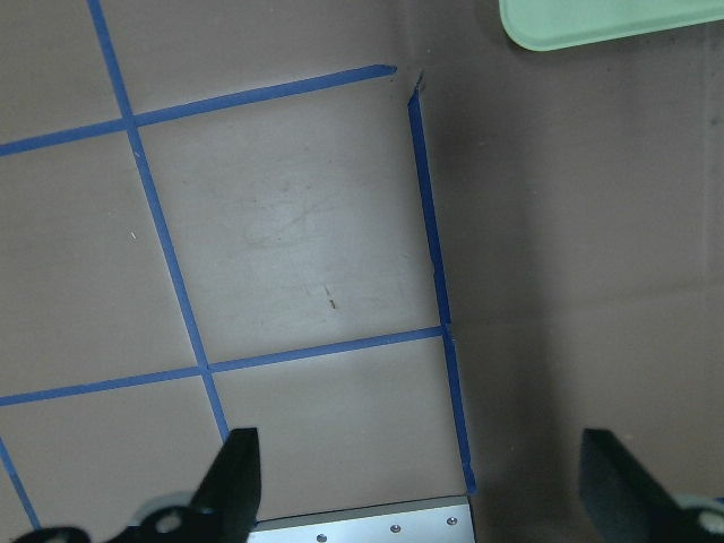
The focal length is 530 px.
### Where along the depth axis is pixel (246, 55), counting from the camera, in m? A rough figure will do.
0.43

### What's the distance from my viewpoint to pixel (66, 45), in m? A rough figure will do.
0.43

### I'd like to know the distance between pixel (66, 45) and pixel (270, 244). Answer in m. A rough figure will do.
0.23

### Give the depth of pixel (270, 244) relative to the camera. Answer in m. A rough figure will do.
0.48

